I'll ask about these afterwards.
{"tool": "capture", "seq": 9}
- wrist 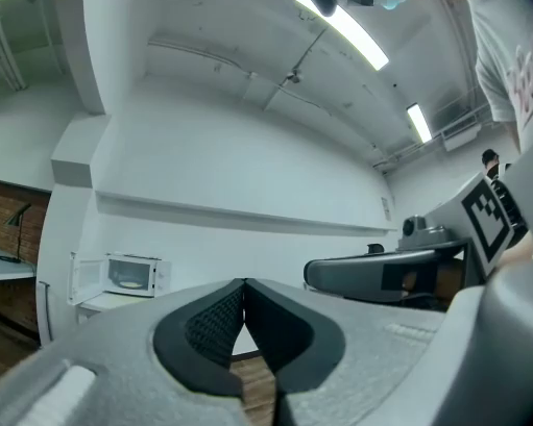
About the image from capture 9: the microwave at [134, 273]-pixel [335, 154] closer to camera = the microwave at [134, 273]
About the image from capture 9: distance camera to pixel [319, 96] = 6.8 ft
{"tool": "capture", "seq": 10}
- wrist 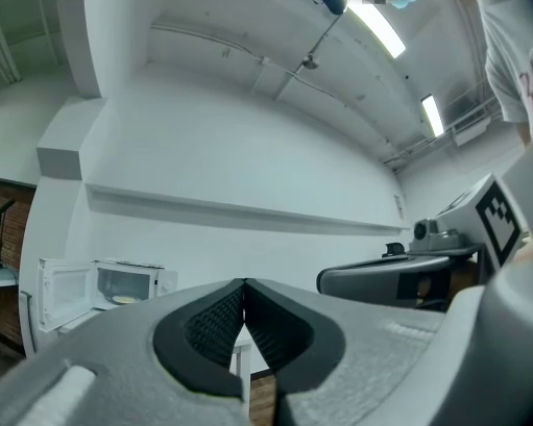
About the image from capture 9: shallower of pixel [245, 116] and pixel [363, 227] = pixel [245, 116]
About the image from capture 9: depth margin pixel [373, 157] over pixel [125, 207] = 7.6 ft
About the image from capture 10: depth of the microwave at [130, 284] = 2.2 ft
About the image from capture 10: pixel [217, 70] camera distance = 4.6 ft
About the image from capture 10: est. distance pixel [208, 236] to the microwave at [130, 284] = 2.1 ft
